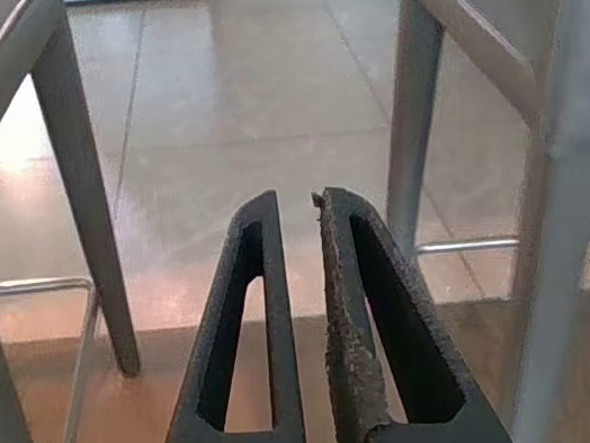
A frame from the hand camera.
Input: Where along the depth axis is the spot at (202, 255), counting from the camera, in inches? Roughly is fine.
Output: Depth: 50 in.
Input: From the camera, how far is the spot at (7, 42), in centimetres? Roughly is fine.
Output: That's 55 cm.
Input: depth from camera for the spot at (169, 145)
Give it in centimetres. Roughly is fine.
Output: 161 cm, roughly.
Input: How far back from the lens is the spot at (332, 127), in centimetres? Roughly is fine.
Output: Looks like 164 cm.
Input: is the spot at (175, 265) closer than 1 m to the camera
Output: No.
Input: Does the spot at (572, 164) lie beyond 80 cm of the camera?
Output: No.
